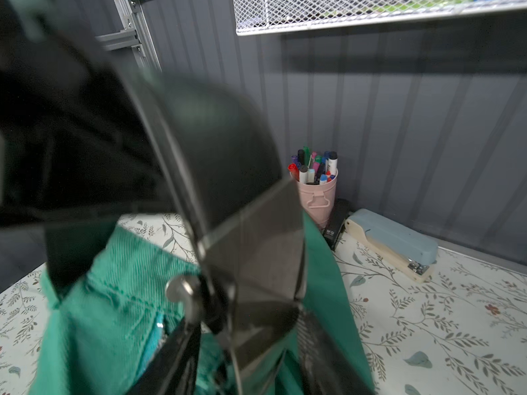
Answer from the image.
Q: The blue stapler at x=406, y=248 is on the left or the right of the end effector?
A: right
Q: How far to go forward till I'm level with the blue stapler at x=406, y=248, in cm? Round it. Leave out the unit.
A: 23
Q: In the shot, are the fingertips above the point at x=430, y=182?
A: no
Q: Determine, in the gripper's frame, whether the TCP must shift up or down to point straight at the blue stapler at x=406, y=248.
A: down
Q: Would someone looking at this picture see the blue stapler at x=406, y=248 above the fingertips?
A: yes
